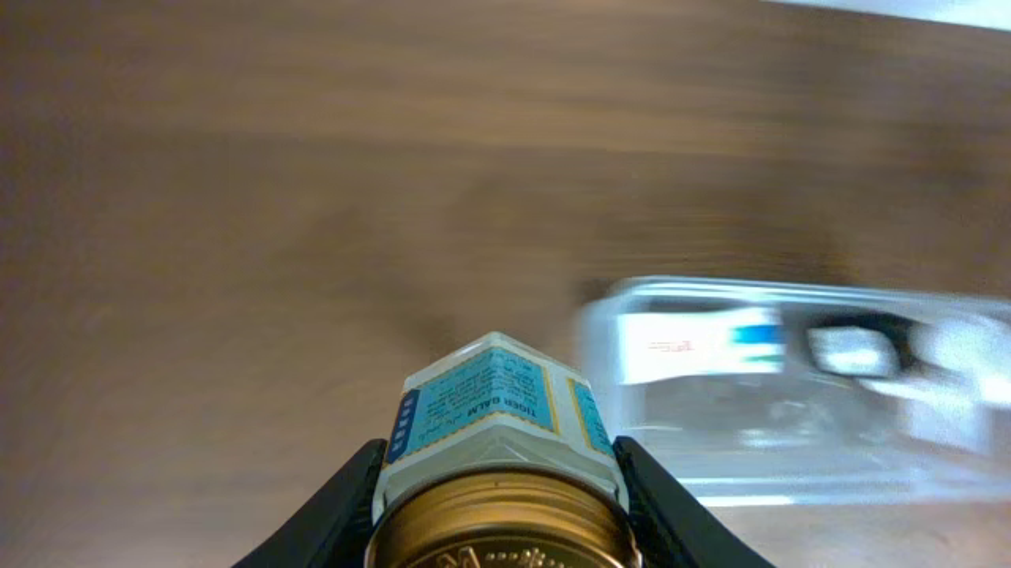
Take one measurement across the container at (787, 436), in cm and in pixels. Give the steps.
Actual size: about 18.2 cm
Edge pixels: (796, 284), (796, 502)
Size in pixels = 502 - 284 = 218 px
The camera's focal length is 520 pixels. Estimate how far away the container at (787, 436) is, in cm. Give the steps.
Depth = focal length * actual size / size in pixels = 520 * 18.2 / 218 = 43.4 cm
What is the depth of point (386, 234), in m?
0.369
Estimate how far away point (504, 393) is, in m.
0.084
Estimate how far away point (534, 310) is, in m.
0.387
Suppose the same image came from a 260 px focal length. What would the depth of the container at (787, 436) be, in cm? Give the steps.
Depth = focal length * actual size / size in pixels = 260 * 18.2 / 218 = 21.7 cm
